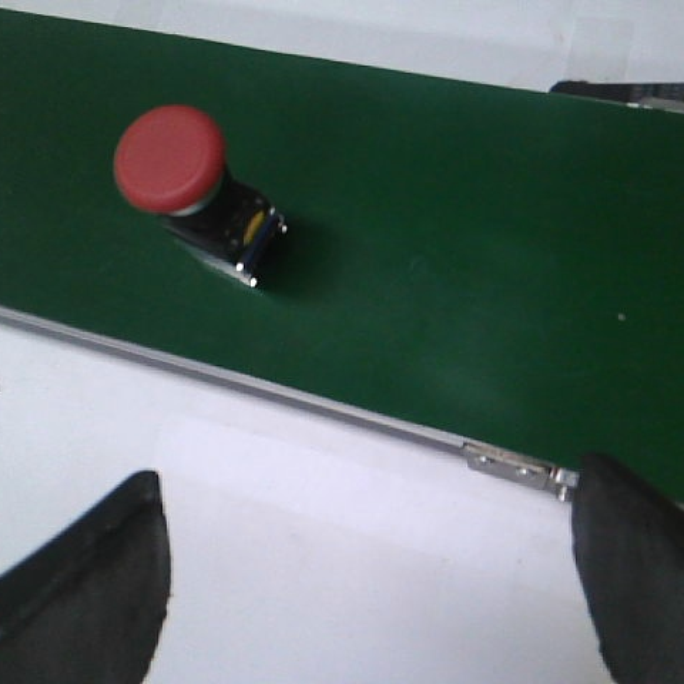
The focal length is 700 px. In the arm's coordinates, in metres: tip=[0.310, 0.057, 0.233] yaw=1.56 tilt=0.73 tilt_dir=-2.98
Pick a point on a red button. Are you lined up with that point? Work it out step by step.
Red button: at (170, 156)
Spot straight below the gripper: (452, 561)
Offset right in the picture: about -0.076 m
Offset up in the picture: about 0.122 m
Picture right, in the arm's axes = (cos(yaw), sin(yaw)) = (cos(1.56), sin(1.56)) = (0.011, 1.000)
Picture up, in the arm's axes = (-sin(yaw), cos(yaw)) = (-1.000, 0.011)
Move = offset right * picture right + offset up * picture up = -0.076 * (0.011, 1.000) + 0.122 * (-1.000, 0.011) = (-0.123, -0.075) m
New position = tip + move = (0.310, 0.057) + (-0.123, -0.075) = (0.187, -0.018) m
Length of the move = sqrt((-0.123)^2 + (-0.075)^2) = 0.144 m
Lined up (within 0.02 m)? 0.144 >= 0.02, so no
